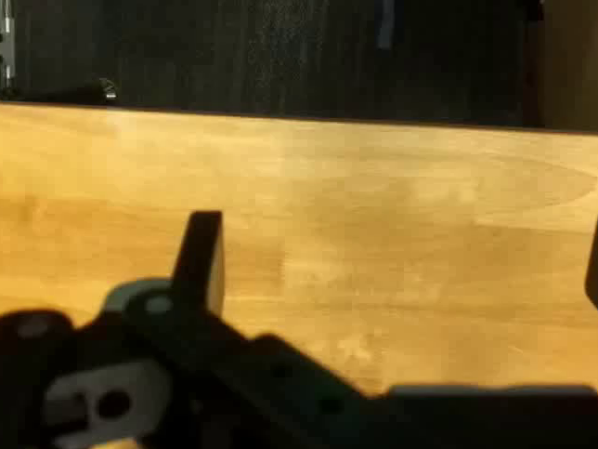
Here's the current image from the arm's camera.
the surface at (103, 368) / the surface at (62, 117) distance ... 46.5 centimeters.
foreground pick, the surface at (291, 386) vs the surface at (300, 88) ... The surface at (291, 386).
farther one between the surface at (62, 117) and the surface at (103, 368) ... The surface at (62, 117).
the surface at (71, 183) to the surface at (300, 88) straight line ... 75.1 centimeters.
